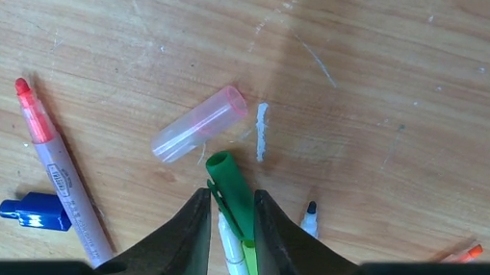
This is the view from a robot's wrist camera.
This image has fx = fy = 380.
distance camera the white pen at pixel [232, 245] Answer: 167 millimeters.
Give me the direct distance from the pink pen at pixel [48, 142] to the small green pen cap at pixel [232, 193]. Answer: 77 millimeters.
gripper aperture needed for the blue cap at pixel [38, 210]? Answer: 16 millimeters.
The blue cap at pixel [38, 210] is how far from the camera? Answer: 171 millimeters.
